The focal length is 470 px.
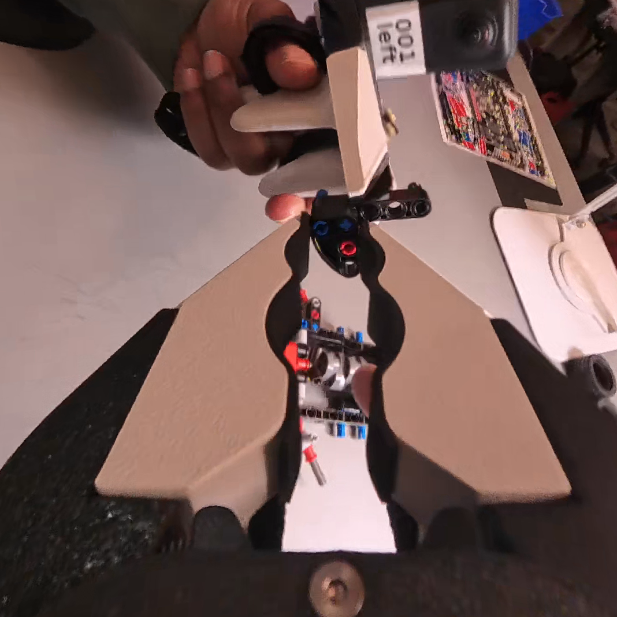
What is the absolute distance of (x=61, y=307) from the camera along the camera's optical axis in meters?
0.246

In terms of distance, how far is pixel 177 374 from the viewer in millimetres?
84

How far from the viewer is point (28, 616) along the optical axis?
0.056 metres

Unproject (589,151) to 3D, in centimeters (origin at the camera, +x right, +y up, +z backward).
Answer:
(146.7, 82.7, -226.0)

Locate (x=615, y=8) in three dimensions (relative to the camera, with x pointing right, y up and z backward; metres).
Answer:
(0.289, 0.283, -0.393)

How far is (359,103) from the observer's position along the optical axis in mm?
155

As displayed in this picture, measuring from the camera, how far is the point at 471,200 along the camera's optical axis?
46.6cm

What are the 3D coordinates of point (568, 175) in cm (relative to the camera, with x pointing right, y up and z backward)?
(36.3, 18.7, -61.0)

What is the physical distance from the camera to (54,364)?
0.237 metres

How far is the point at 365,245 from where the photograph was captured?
12.2 centimetres

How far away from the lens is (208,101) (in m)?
0.225

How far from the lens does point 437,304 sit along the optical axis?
96 millimetres

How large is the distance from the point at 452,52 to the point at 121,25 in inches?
7.21
